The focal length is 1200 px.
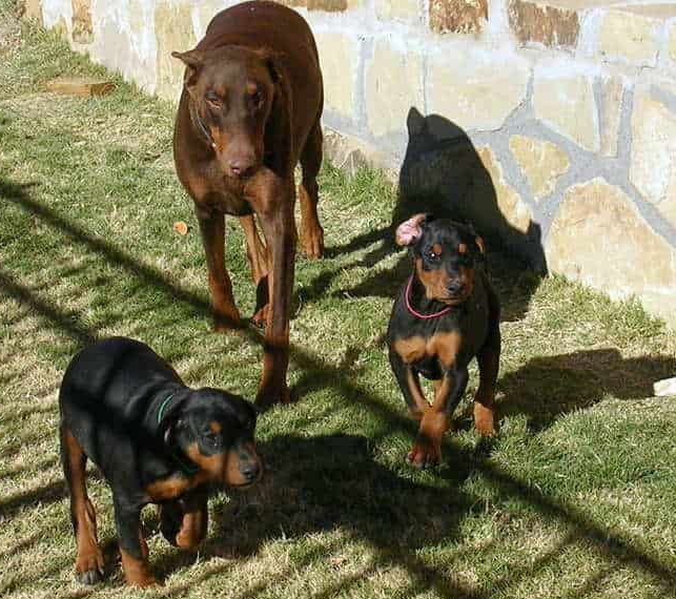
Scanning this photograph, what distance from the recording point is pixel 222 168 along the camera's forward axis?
199 inches

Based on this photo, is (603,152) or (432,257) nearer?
(432,257)

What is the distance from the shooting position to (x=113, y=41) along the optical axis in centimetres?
1009

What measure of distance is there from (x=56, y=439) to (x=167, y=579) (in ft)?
3.84

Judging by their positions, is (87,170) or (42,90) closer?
(87,170)

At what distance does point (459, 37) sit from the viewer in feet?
22.3

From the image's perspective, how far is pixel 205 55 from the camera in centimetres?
508

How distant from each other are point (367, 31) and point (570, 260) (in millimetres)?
2095

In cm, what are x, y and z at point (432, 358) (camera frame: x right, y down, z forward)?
(37, 23, 465)

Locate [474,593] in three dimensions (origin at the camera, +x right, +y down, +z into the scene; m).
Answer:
(0.45, 0.97, 3.95)

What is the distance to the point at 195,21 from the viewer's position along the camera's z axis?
8.97 m

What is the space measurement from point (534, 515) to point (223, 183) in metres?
2.06

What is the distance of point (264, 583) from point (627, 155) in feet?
9.98

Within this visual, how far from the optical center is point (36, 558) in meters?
4.20

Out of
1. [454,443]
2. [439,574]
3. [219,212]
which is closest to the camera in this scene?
[439,574]

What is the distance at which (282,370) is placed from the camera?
525 centimetres

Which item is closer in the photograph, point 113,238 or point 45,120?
point 113,238

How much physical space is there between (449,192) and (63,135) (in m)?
3.37

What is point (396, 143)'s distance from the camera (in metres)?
7.47

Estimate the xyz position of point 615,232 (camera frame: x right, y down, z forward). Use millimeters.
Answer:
(1412, -340, 6076)

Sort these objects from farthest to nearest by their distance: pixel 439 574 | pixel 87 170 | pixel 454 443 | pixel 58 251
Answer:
pixel 87 170
pixel 58 251
pixel 454 443
pixel 439 574

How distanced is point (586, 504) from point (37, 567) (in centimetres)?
200

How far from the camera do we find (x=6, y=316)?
20.5 ft
